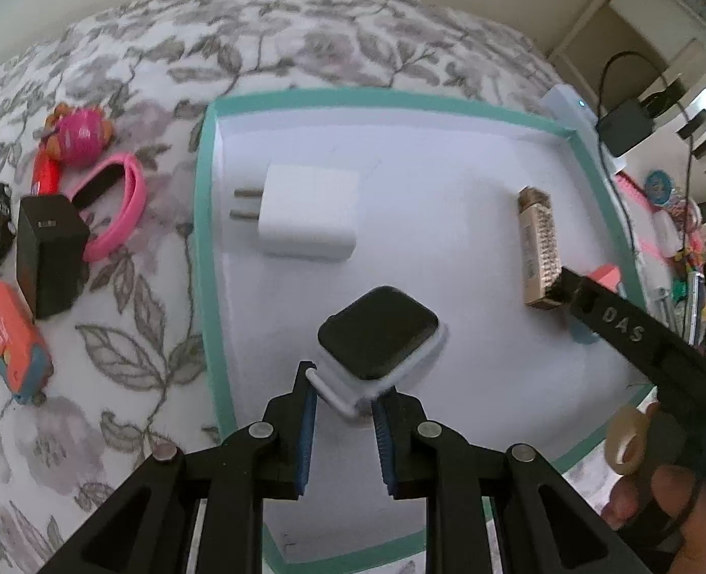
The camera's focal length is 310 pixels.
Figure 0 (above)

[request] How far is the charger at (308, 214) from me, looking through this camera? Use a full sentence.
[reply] Measured from the camera, the charger at (308, 214) is 125 mm away.
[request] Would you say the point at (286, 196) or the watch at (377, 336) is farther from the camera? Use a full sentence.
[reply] When the point at (286, 196) and the watch at (377, 336) are compared by camera distance, the farther is the point at (286, 196).
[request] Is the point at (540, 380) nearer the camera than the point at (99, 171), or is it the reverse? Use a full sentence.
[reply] Weighing the point at (540, 380) against the point at (99, 171) for camera distance, the nearer is the point at (99, 171).
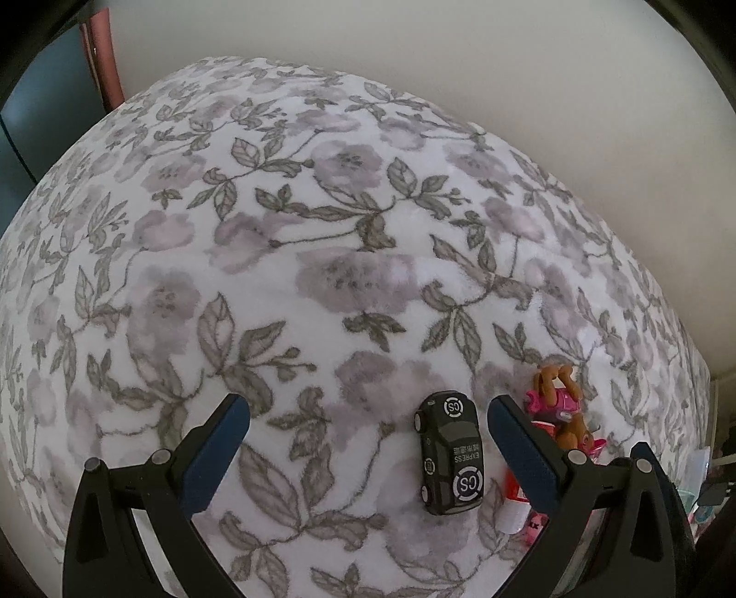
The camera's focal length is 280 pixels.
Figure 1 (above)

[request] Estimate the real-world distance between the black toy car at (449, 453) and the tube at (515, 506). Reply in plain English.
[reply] Straight-line distance, the black toy car at (449, 453) to the tube at (515, 506): 69 mm.
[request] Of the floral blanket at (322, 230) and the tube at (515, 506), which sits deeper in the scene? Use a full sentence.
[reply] As for the floral blanket at (322, 230) and the tube at (515, 506), the farther away is the floral blanket.
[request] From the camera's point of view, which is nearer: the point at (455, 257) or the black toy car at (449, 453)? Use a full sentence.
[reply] Between the point at (455, 257) and the black toy car at (449, 453), the lens is nearest to the black toy car at (449, 453).
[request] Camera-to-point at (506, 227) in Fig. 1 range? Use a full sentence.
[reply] Measured from the camera, the point at (506, 227) in Fig. 1 is 215 mm away.
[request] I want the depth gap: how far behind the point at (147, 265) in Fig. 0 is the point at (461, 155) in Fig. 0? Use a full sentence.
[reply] Relative to the point at (147, 265) in Fig. 0, the point at (461, 155) in Fig. 0 is further back by 56 mm.
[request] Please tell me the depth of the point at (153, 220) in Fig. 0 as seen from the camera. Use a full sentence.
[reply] Measured from the camera, the point at (153, 220) in Fig. 0 is 139 mm away.
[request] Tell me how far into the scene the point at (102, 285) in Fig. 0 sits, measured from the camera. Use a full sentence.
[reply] The point at (102, 285) in Fig. 0 appears at a camera distance of 124 mm.
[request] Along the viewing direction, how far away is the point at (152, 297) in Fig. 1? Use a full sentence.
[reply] Looking through the camera, the point at (152, 297) in Fig. 1 is about 150 mm away.
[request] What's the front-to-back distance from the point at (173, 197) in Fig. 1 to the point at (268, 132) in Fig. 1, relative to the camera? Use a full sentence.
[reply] The depth of the point at (268, 132) in Fig. 1 minus the depth of the point at (173, 197) in Fig. 1 comes out to 40 mm.
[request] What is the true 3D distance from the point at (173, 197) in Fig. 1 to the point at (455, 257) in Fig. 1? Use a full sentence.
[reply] As the crow flies, the point at (173, 197) in Fig. 1 to the point at (455, 257) in Fig. 1 is 235 mm.
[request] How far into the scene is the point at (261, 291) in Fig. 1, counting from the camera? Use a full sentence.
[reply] Looking through the camera, the point at (261, 291) in Fig. 1 is about 161 mm away.
